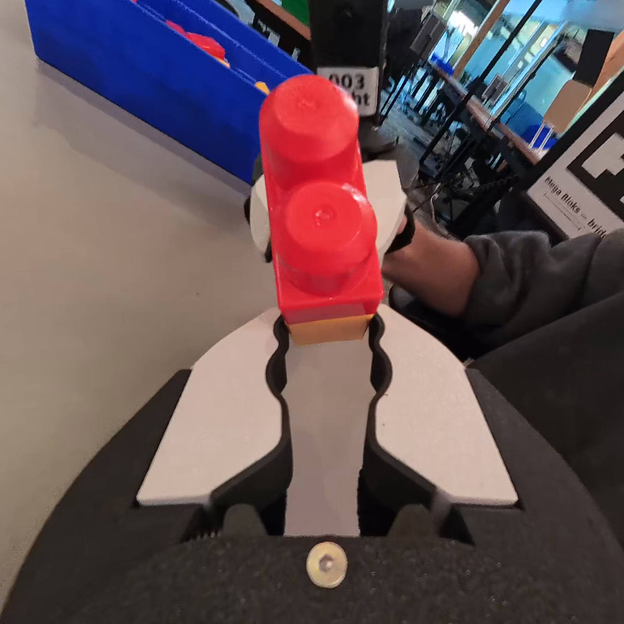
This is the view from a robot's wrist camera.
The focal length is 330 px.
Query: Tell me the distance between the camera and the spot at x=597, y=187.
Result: The depth is 560 millimeters.
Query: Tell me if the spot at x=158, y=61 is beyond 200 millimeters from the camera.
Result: yes
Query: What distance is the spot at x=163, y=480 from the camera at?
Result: It's about 64 millimeters away.
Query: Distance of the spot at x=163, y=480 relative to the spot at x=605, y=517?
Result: It comes to 331 millimeters.
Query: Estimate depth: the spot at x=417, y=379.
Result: It's roughly 87 millimeters from the lens.
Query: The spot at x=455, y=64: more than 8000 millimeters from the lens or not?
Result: no
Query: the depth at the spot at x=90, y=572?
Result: It's about 51 millimeters away.
